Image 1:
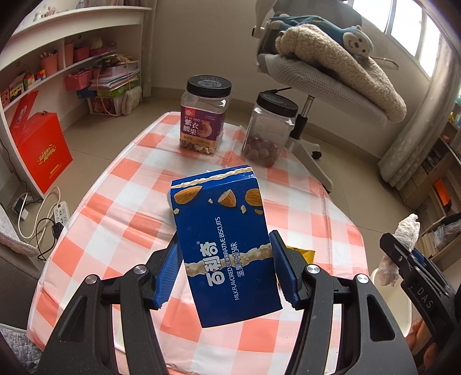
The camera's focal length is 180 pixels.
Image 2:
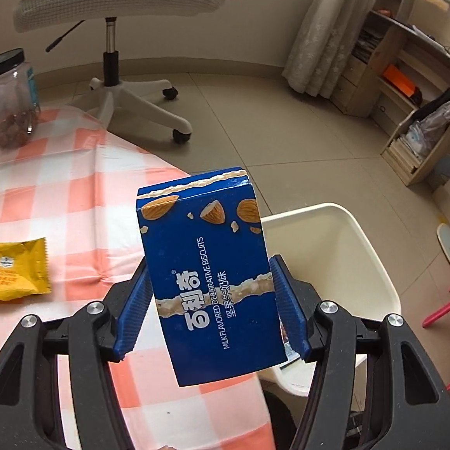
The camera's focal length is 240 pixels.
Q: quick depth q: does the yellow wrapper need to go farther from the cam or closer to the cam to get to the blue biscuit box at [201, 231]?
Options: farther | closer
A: closer
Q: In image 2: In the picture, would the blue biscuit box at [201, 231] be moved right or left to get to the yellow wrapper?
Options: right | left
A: left
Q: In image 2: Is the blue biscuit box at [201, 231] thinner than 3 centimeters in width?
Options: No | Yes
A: No
